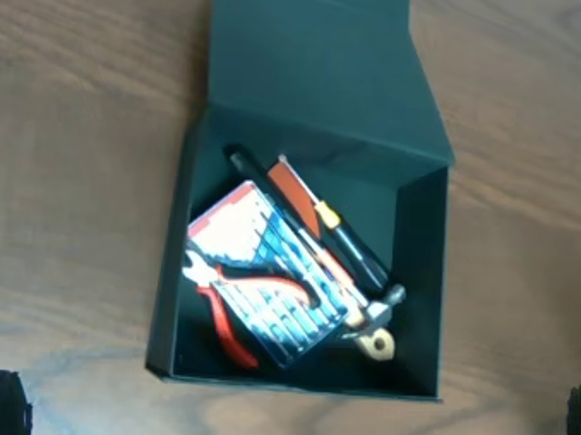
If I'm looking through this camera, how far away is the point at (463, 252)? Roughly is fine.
523 mm.
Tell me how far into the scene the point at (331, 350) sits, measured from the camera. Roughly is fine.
449 mm.
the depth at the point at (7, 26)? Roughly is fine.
408 mm.
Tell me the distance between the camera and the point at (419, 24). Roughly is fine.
555 mm.
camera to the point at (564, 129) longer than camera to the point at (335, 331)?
Yes.
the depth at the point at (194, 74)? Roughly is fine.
456 mm.
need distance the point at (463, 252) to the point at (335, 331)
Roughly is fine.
168 mm.
